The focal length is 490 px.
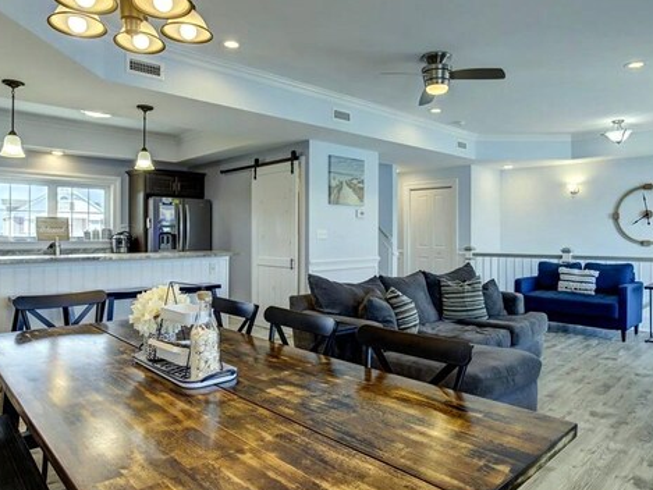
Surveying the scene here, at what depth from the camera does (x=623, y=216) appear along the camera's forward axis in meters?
7.12

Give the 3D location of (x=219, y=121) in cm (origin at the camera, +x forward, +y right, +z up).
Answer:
(490, -104, 121)

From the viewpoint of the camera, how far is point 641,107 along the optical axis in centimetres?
537

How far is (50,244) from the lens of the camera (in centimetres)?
705

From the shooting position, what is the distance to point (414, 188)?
8.65 meters

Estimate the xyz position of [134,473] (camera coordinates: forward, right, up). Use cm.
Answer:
(107, -41, -50)

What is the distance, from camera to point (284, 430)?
4.21 ft

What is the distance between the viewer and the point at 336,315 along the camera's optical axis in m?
3.70

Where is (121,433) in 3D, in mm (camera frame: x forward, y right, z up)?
(1292, -530, -492)

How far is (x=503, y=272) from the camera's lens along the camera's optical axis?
7.82 meters

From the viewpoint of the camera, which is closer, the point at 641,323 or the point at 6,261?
the point at 6,261

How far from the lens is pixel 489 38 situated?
3.58 meters

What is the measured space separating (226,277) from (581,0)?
4.02 m

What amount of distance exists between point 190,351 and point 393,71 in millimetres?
3423

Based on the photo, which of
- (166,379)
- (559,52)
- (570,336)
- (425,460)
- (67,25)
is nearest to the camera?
(425,460)

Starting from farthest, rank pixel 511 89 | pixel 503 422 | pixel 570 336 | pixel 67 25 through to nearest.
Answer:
pixel 570 336 → pixel 511 89 → pixel 67 25 → pixel 503 422

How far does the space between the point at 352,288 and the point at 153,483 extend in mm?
3029

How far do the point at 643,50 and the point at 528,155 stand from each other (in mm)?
3411

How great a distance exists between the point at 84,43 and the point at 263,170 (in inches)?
122

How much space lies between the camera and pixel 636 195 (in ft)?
22.9

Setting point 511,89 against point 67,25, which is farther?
point 511,89

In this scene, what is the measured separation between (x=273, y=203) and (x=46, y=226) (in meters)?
2.54

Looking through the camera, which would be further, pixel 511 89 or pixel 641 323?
pixel 641 323
